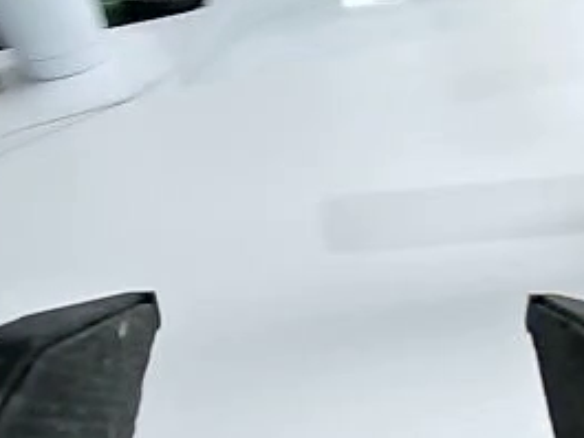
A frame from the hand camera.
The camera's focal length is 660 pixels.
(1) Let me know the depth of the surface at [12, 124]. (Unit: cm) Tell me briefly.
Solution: The range from the camera to the surface at [12, 124] is 44.8 cm.
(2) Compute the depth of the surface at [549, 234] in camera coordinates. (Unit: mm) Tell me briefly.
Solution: Seen from the camera, the surface at [549, 234] lies at a depth of 236 mm.
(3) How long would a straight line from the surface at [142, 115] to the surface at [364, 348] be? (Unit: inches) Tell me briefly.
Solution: The surface at [364, 348] lies at a distance from the surface at [142, 115] of about 10.2 in.
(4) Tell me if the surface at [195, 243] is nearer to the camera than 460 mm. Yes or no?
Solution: yes
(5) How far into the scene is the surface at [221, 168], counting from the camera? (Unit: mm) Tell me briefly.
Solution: The distance between the lens and the surface at [221, 168] is 336 mm.
